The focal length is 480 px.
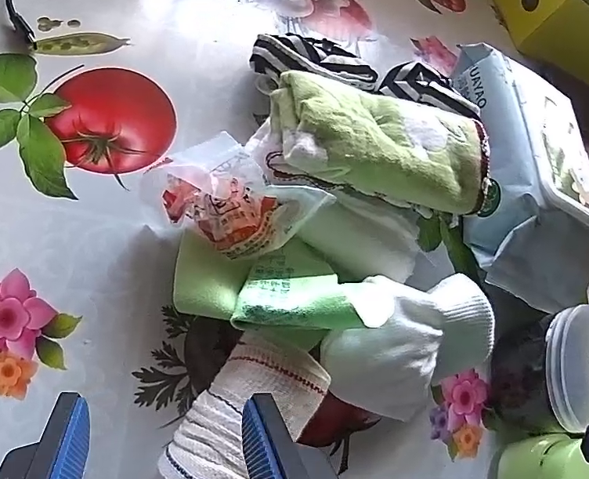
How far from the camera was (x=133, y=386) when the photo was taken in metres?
0.195

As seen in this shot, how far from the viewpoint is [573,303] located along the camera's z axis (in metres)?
0.286

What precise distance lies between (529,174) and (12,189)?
0.919ft

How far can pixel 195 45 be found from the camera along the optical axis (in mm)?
272

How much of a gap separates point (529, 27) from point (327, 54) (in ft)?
0.950

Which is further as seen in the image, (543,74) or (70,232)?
(543,74)

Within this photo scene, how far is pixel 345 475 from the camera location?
219 mm

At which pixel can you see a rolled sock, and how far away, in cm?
(228,441), 16.5 cm

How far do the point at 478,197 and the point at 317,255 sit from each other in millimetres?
91

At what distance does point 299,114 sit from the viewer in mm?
207

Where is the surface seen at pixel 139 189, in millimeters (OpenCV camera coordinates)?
(-73, -25, 222)

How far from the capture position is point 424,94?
271 mm

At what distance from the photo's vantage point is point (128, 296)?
208mm

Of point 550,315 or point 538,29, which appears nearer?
point 550,315

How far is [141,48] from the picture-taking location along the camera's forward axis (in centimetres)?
25.7

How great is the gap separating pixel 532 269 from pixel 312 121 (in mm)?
167

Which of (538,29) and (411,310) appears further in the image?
(538,29)

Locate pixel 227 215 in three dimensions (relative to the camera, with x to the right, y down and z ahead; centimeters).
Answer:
(-2.8, -1.0, 20.0)
